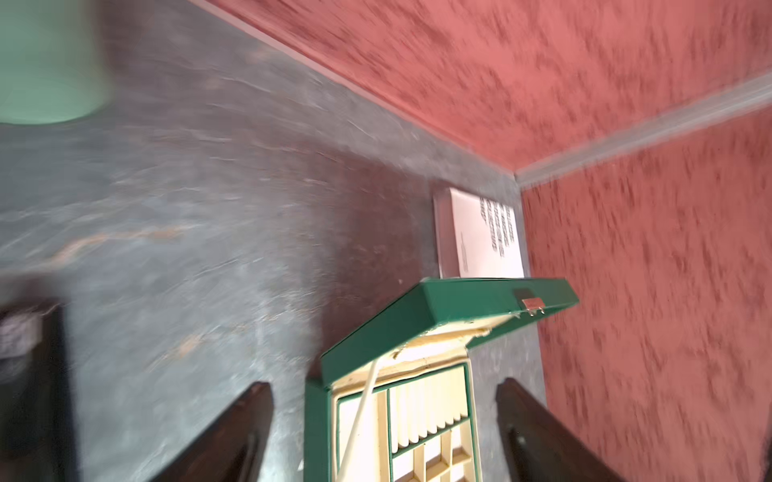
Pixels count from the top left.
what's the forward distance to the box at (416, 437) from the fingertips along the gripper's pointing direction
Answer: 0.126 m
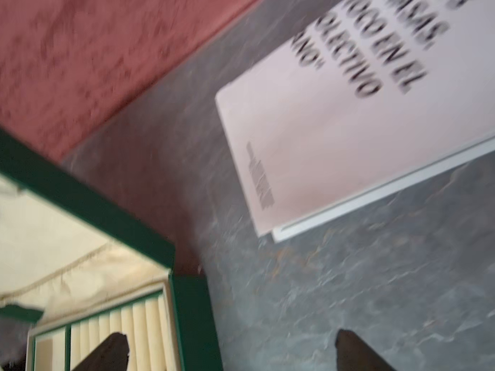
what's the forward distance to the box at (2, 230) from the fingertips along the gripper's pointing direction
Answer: 0.105 m
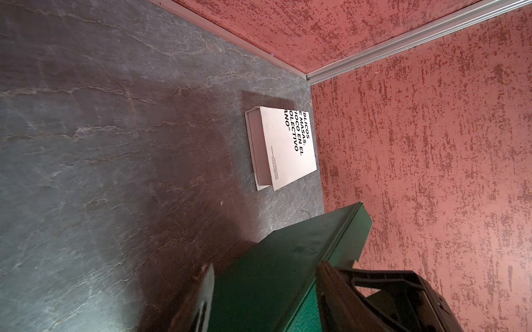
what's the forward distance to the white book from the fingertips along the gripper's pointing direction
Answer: 0.322 m
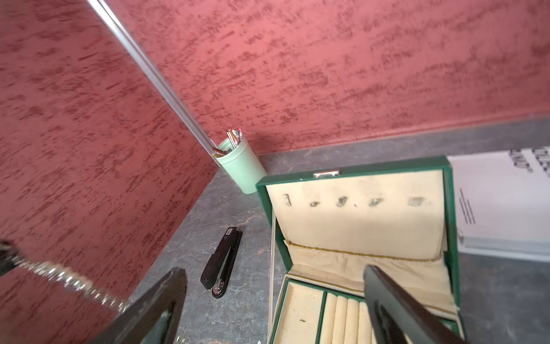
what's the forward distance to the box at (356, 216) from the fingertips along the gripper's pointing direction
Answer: 0.143 m
